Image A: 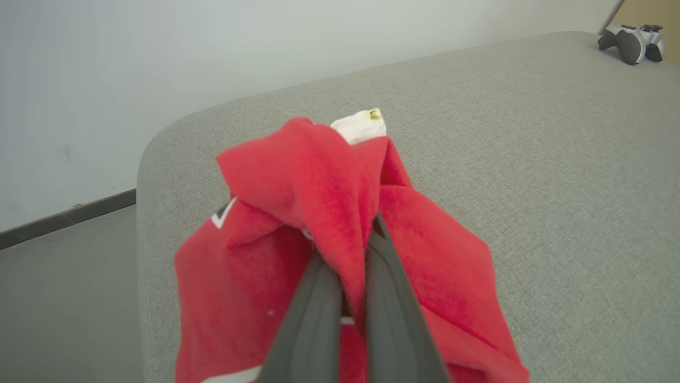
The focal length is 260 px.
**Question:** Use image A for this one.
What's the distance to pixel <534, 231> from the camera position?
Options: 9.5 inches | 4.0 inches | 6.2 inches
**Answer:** 9.5 inches

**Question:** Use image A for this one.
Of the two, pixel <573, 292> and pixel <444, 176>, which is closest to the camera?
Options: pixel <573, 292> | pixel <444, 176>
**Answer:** pixel <573, 292>

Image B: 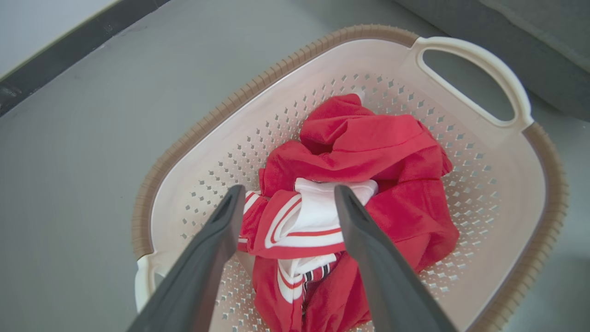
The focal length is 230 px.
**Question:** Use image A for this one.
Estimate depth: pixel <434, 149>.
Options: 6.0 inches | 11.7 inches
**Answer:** 11.7 inches

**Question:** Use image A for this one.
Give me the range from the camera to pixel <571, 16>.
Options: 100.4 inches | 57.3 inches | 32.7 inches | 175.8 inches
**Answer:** 32.7 inches

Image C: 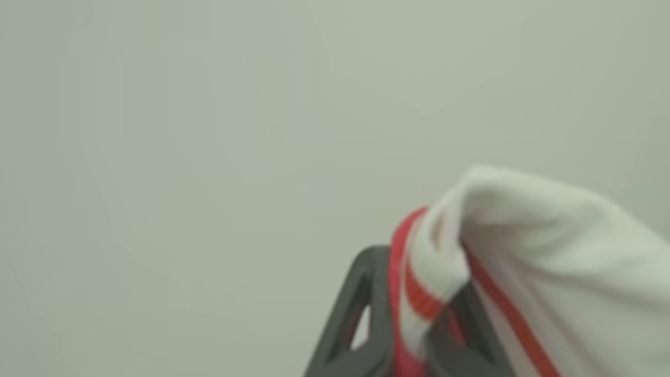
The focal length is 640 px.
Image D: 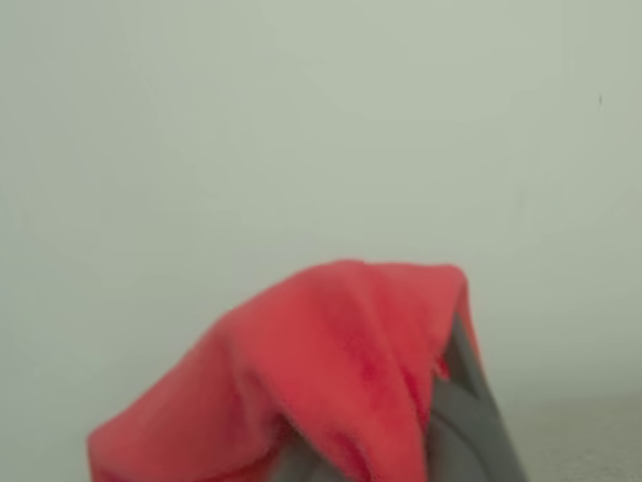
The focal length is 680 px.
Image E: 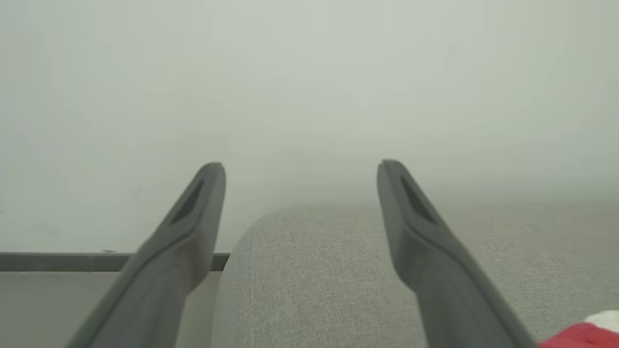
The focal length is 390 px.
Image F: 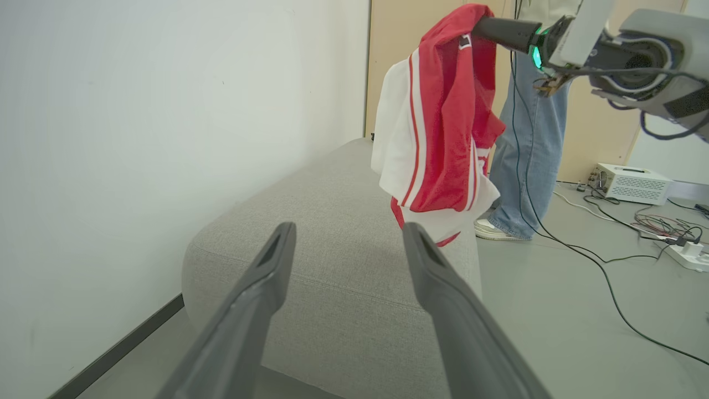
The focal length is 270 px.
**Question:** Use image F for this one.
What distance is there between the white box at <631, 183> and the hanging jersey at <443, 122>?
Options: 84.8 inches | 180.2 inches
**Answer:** 84.8 inches

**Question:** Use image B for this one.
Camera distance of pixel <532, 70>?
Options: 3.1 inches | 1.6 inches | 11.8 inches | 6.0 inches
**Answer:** 11.8 inches

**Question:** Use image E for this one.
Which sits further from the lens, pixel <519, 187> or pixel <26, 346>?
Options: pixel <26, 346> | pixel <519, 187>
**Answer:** pixel <519, 187>

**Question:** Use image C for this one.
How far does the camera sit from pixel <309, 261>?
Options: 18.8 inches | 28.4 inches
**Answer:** 28.4 inches

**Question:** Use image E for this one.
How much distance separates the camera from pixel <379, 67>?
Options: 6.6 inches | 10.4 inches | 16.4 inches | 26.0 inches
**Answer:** 26.0 inches

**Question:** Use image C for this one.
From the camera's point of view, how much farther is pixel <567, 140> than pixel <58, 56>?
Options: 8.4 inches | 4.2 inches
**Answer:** 8.4 inches

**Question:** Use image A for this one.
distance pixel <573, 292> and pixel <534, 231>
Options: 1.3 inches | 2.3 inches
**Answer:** 2.3 inches

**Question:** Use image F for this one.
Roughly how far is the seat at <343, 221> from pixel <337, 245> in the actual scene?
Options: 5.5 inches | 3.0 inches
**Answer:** 3.0 inches

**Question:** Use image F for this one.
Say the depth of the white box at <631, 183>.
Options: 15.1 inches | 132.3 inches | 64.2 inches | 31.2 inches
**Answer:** 64.2 inches

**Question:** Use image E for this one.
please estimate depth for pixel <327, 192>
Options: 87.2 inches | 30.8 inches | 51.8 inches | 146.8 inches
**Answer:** 30.8 inches

